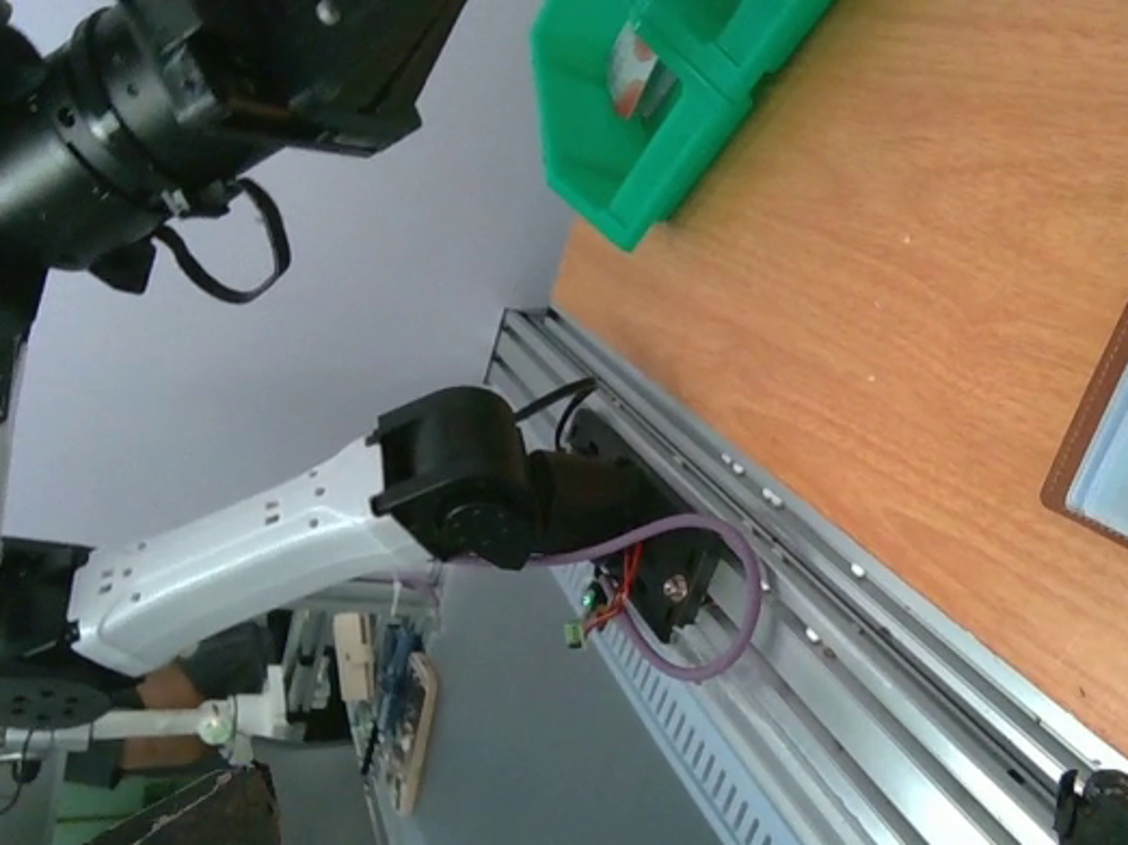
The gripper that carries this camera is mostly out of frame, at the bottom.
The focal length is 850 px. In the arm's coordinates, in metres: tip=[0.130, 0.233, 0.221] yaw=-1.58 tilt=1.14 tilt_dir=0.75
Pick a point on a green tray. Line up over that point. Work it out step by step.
Green tray: pixel (742, 31)
Where the gripper would land: right of the picture
Error right in the picture ≈ -0.180 m
Error up in the picture ≈ 0.347 m
Picture right, in the arm's axes = (cos(yaw), sin(yaw)) = (cos(-1.58), sin(-1.58)) = (-0.009, -1.000)
Picture up, in the arm's axes = (-sin(yaw), cos(yaw)) = (1.000, -0.009)
Move = error right × picture right + error up × picture up = -0.180 × (-0.009, -1.000) + 0.347 × (1.000, -0.009) = (0.349, 0.177) m
New position = tip + move = (0.130, 0.233) + (0.349, 0.177) = (0.479, 0.410) m
Distance to move = √(0.349² + 0.177²) = 0.391 m
Lined up already (within 0.02 m)? 0.391 ≥ 0.02, so no
